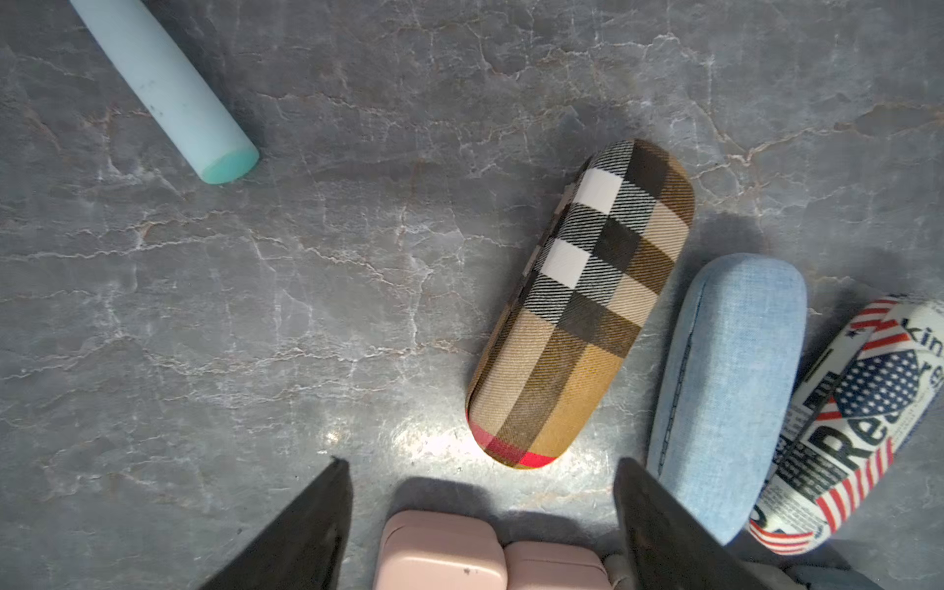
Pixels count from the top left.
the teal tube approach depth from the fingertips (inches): 3
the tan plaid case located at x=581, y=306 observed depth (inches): 6
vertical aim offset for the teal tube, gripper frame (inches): 4 up
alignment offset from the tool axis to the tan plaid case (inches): 2 to the right / 1 up
